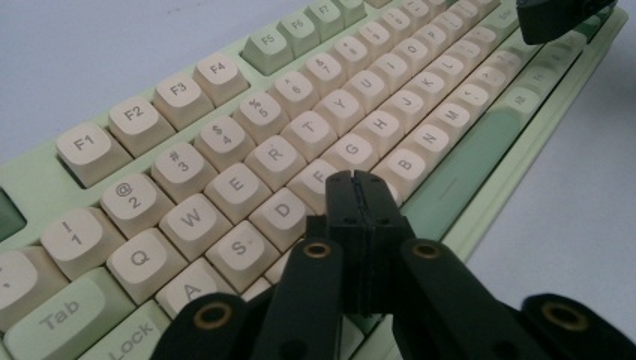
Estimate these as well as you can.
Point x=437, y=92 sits 15 centimetres from the camera.
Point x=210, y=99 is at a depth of 14 centimetres.
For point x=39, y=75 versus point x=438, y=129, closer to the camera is point x=438, y=129.
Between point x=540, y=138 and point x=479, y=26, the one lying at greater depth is point x=479, y=26.
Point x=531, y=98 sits 16 centimetres from the camera.
